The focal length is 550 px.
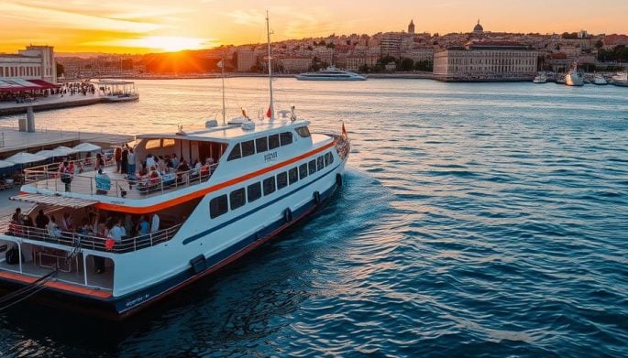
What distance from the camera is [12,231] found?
15882 millimetres

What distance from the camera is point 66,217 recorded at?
17.3m

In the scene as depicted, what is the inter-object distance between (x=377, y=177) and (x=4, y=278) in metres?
22.4

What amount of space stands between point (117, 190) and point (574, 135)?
1872 inches

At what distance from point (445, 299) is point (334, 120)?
54358mm

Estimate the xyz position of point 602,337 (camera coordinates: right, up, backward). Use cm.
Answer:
(720, -394, -1399)

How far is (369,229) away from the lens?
76.5ft

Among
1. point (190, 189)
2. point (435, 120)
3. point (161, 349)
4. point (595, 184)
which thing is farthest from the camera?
point (435, 120)

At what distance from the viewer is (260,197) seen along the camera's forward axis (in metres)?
20.2

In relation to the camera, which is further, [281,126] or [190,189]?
[281,126]

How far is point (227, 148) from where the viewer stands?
18464 mm

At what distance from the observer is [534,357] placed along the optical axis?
1309 cm

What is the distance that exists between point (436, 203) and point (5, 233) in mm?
18663

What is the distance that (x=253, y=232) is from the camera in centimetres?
1981

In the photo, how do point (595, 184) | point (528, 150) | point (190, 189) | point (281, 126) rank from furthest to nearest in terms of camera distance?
1. point (528, 150)
2. point (595, 184)
3. point (281, 126)
4. point (190, 189)

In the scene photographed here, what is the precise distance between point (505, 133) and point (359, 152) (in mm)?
19516

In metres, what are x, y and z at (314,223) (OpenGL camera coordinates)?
(0.04, -1.91, -23.84)

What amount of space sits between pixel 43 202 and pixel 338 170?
15.8 metres

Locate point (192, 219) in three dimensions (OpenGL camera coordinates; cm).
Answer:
(-361, -119, -1664)

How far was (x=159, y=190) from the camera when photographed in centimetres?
1646

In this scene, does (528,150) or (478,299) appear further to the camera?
(528,150)

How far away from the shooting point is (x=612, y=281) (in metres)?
17.3

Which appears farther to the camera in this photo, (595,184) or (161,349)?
(595,184)
